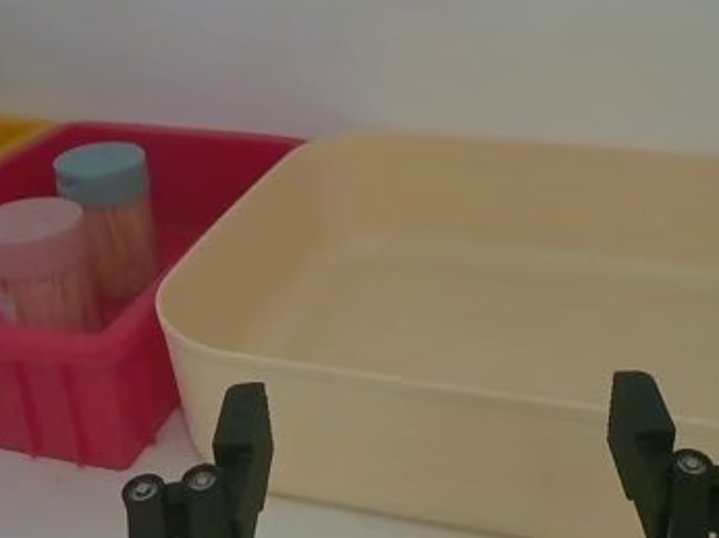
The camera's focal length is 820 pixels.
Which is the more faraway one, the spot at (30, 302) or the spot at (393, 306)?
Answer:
the spot at (393, 306)
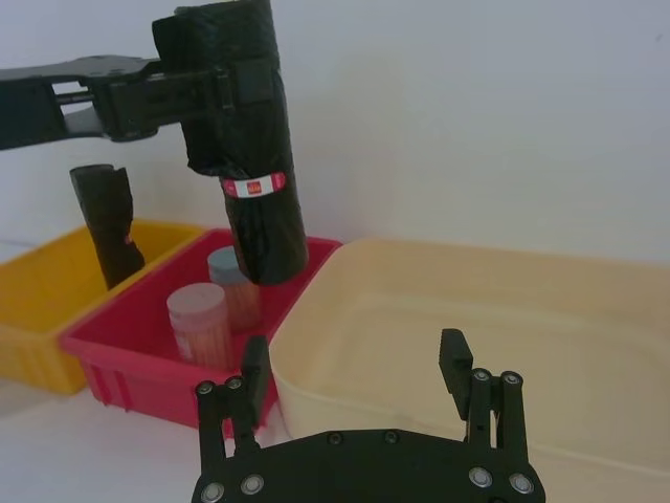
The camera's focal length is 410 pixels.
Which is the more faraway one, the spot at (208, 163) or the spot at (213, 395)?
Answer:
the spot at (208, 163)
